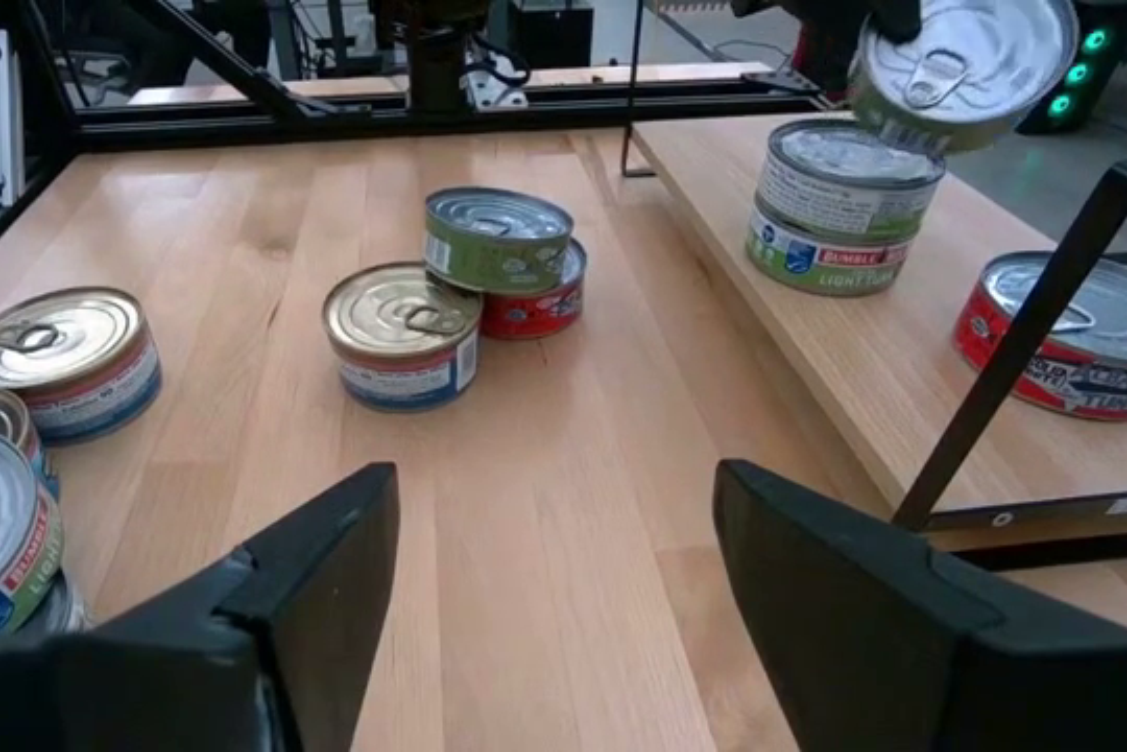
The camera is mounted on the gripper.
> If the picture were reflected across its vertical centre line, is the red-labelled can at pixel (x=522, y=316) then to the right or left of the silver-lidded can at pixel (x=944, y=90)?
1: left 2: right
2: right
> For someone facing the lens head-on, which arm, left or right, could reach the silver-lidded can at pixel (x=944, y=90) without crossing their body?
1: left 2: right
1: left
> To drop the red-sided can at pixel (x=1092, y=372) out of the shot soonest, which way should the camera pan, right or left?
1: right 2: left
2: left
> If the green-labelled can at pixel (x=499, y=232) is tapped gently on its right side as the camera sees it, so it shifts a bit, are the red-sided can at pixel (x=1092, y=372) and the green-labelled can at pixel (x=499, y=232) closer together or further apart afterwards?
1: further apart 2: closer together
1: further apart
